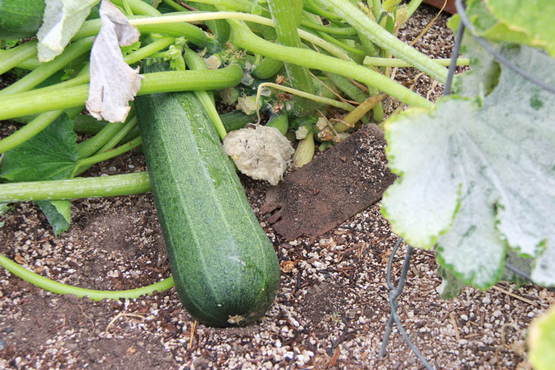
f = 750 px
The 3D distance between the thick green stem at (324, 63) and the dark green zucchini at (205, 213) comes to 21.6 centimeters.
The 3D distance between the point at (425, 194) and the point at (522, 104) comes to 11.2 centimeters.
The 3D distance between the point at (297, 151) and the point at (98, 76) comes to 30.2 centimeters.
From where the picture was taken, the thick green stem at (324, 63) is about 84.8 centimeters away.
